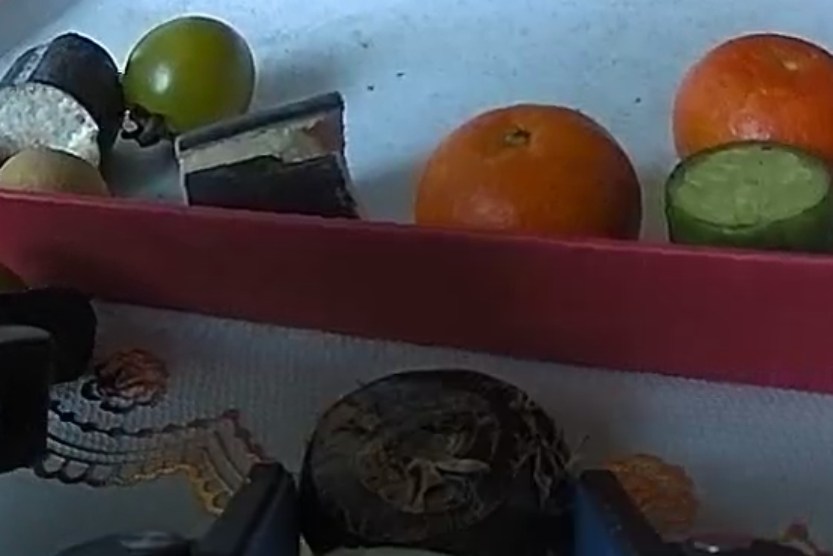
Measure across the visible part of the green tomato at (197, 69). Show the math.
Real span ≈ 3.3 cm
Opposite edges: (126, 92), (251, 53)
Apparent span = √((251 - 126)² + (92 - 53)²) = 131 px
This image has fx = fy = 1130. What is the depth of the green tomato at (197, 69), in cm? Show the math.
Distance from the camera = focal length × real span / apparent span = 1130 × 3.3 / 131 = 28.5 cm
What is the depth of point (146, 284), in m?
0.223
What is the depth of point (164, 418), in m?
0.204
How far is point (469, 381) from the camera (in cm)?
15.0
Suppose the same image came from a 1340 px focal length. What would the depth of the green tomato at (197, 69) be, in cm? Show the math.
Distance from the camera = focal length × real span / apparent span = 1340 × 3.3 / 131 = 33.8 cm
